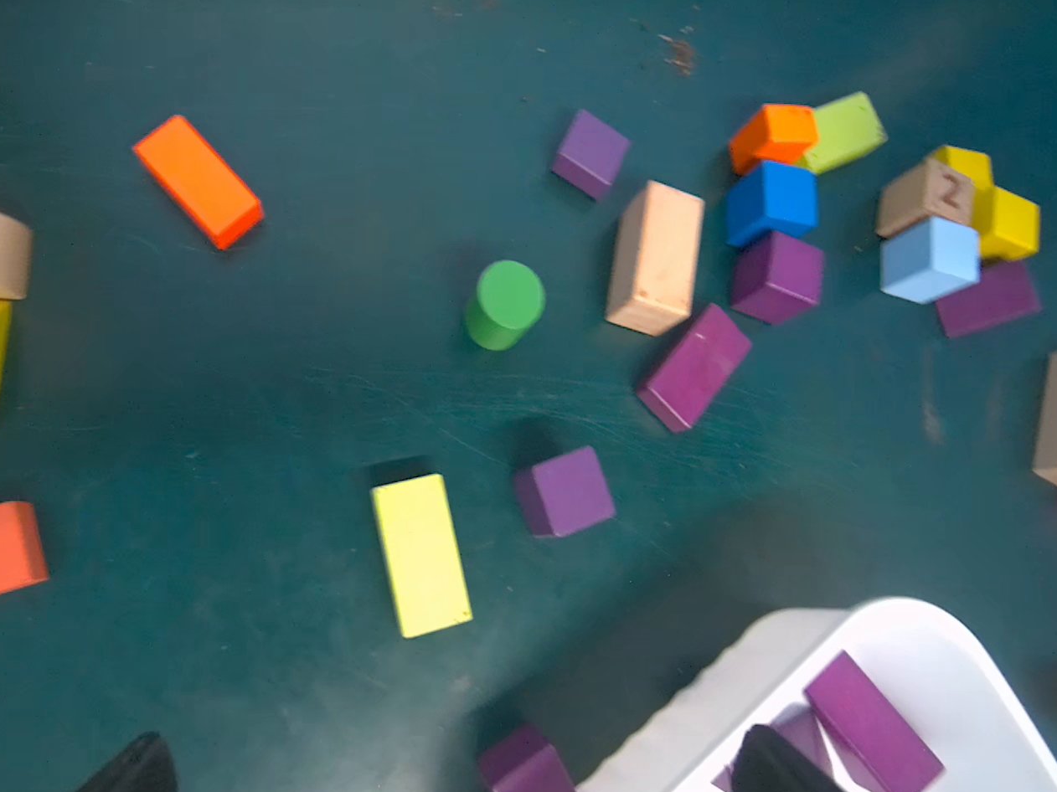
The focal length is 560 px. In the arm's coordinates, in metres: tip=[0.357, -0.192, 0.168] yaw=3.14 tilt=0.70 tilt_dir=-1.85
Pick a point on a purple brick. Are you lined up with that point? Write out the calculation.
Purple brick: at (884, 752)
Where the gripper would land if it went straight down: (373, 619)
Offset right in the image ≈ 0.231 m
Offset up in the image ≈ -0.058 m
Image right, in the arm's axes = (cos(yaw), sin(yaw)) = (cos(3.14), sin(3.14)) = (-1.000, 0.002)
Image up, in the arm's axes = (-sin(yaw), cos(yaw)) = (-0.002, -1.000)
Move = offset right × image right + offset up × image up = 0.231 × (-1.000, 0.002) + (-0.058) × (-0.002, -1.000) = (-0.231, 0.058) m
Target = tip + move = (0.357, -0.192) + (-0.231, 0.058) = (0.126, -0.134) m
Distance to move = √((-0.231)² + 0.058²) = 0.238 m
Lined up (within 0.02 m)? 0.238 ≥ 0.02, so no
